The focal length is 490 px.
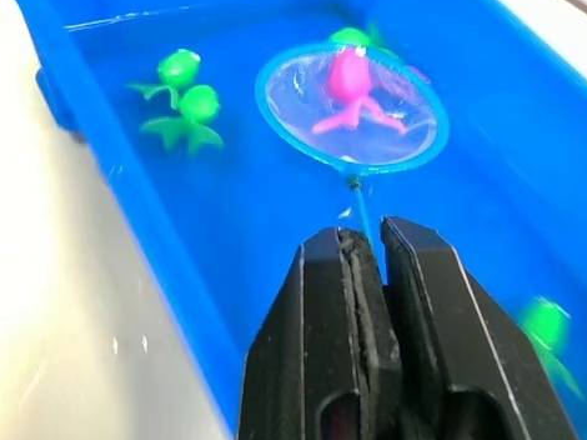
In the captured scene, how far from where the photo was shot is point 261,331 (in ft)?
0.218

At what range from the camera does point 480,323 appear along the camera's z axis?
62mm

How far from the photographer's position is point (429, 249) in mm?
74

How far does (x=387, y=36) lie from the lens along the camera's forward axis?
0.278 metres

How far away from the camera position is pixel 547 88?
21.3 centimetres

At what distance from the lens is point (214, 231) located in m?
0.203

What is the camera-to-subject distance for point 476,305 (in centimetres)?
6.4

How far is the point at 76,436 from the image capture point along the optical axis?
16.6cm

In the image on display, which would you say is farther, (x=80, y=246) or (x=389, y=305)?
(x=80, y=246)

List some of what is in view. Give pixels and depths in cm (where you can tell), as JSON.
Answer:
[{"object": "pink fish", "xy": [346, 80], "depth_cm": 20.7}, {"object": "net", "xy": [349, 108]}]

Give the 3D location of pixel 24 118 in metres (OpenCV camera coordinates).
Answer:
(-0.123, -0.047, 0.228)

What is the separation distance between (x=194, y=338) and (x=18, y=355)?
0.328 ft

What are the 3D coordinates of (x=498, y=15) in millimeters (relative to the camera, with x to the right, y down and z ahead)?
(95, -94, 220)

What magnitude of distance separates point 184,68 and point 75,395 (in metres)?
0.142

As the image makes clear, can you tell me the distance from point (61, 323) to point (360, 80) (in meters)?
0.153

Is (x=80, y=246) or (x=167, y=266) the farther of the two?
(x=80, y=246)

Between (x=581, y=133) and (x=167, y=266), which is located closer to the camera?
(x=167, y=266)

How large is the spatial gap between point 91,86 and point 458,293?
137 millimetres
